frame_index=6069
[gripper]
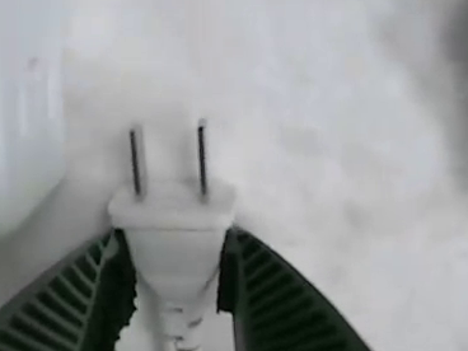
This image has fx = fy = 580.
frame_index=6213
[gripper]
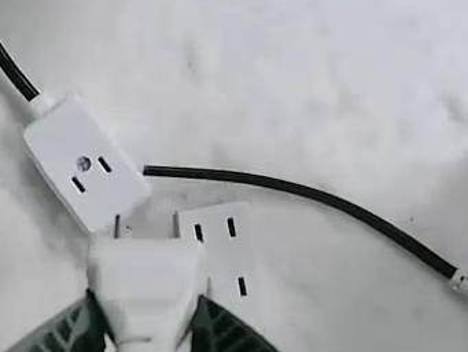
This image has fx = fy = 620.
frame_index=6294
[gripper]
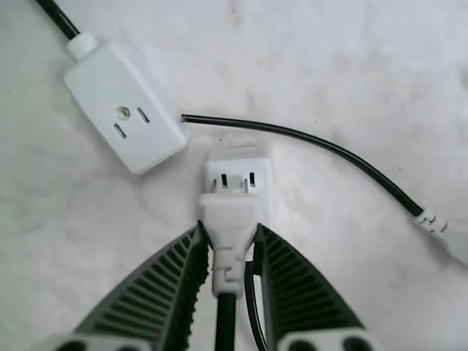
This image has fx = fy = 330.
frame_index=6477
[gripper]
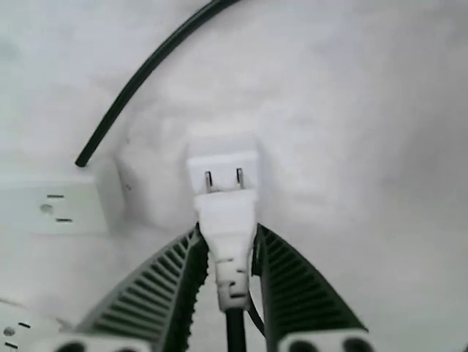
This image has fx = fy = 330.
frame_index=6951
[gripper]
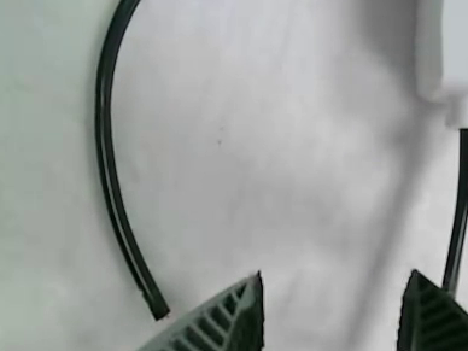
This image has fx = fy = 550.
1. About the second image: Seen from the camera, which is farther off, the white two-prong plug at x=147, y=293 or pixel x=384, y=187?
pixel x=384, y=187
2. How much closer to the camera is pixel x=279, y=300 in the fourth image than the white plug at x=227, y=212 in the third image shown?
3.1 cm
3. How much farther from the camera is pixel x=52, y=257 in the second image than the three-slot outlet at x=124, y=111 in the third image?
9.3 cm
